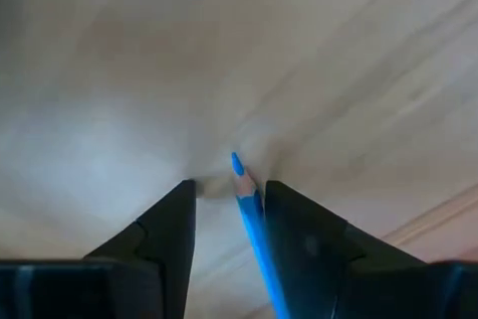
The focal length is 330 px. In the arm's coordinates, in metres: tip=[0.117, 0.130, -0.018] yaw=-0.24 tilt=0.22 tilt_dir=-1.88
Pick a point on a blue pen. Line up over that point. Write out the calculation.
Blue pen: at (249, 199)
Spot straight below the gripper: (236, 197)
Gap right in the image ≈ 0.004 m
Gap up in the image ≈ 0.000 m
Image right, in the arm's axes = (cos(yaw), sin(yaw)) = (cos(-0.24), sin(-0.24)) = (0.971, -0.238)
Image up, in the arm's axes = (-sin(yaw), cos(yaw)) = (0.238, 0.971)
Move = gap right × image right + gap up × image up = 0.004 × (0.971, -0.238) + 0.000 × (0.238, 0.971) = (0.004, -0.001) m
Goal = tip + move = (0.117, 0.130) + (0.004, -0.001) = (0.121, 0.129) m
Length of the move = √(0.004² + (-0.001)²) = 0.004 m
Already lined up (within 0.02 m)? 0.004 < 0.02, so yes
